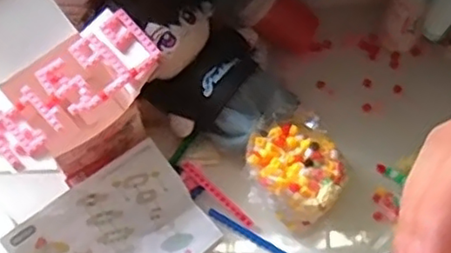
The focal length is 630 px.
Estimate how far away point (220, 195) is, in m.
0.608
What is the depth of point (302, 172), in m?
0.575
